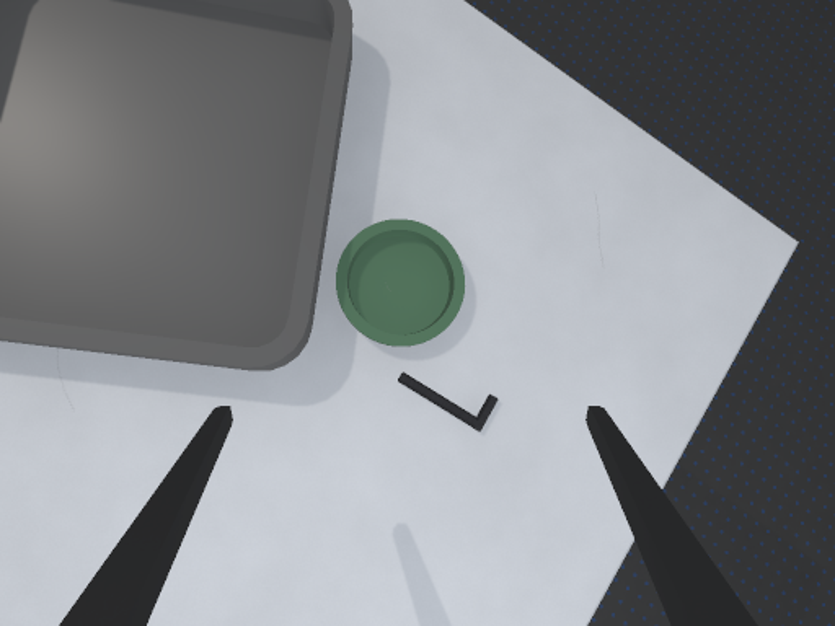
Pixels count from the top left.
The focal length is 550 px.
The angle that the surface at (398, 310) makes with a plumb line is 90°.
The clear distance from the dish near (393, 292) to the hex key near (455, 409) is 0.011 meters.
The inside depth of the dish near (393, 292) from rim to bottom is 0.007 meters.
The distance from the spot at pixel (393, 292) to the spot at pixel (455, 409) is 0.057 meters.
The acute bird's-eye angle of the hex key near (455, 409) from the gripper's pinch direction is 31°.
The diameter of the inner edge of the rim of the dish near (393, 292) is 0.046 meters.
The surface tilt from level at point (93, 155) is 0°.
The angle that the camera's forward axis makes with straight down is 12°.
